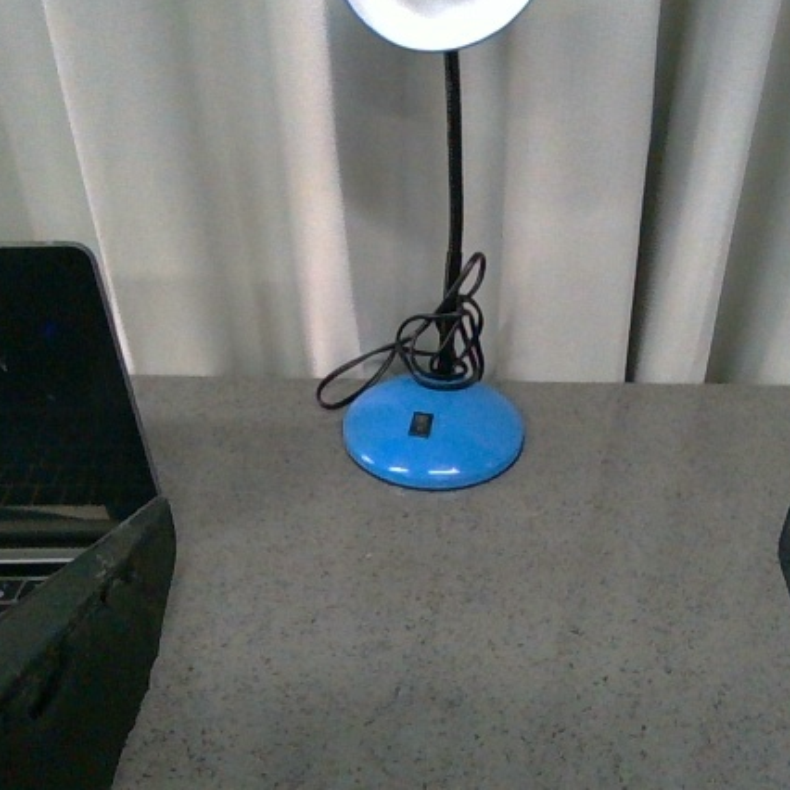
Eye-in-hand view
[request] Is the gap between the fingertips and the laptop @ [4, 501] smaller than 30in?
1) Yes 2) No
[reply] 1
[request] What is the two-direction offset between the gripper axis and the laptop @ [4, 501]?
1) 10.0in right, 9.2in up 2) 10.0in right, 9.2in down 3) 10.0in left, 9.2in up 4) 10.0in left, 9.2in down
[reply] 4
